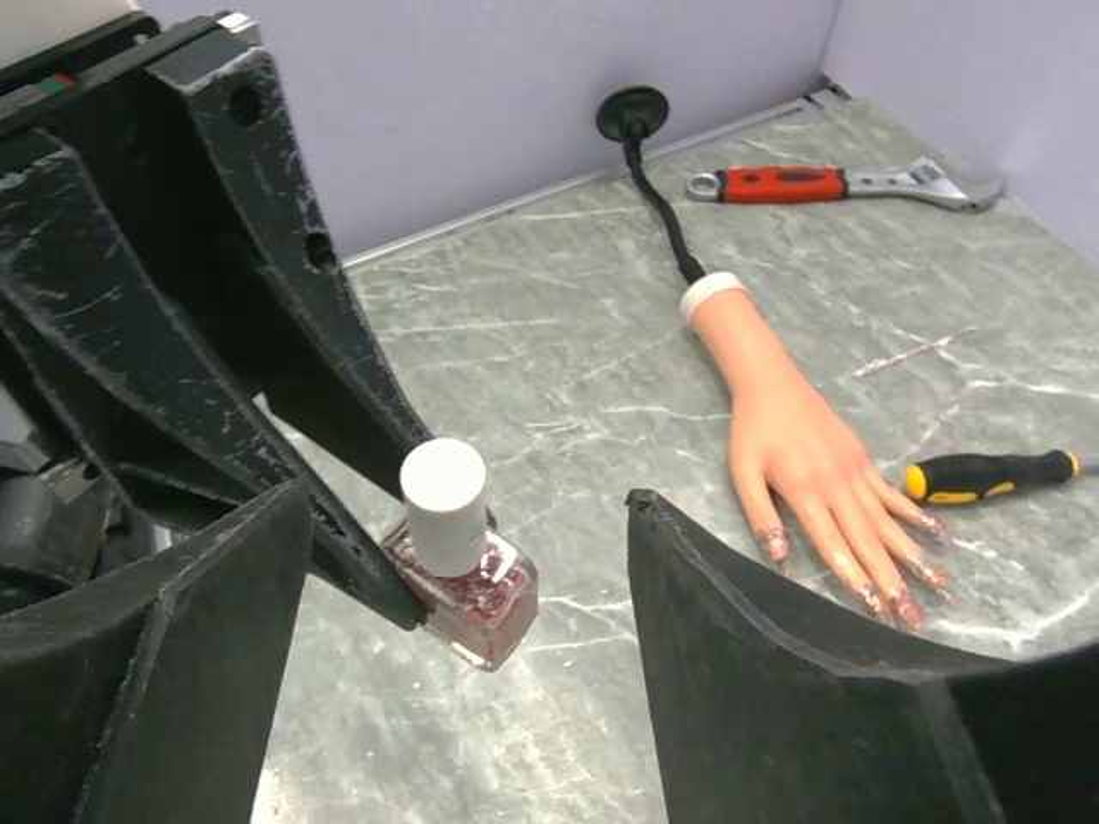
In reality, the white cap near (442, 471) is 15 mm wide.
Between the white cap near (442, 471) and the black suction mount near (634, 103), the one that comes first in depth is the white cap.
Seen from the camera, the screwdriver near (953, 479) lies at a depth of 448 mm.
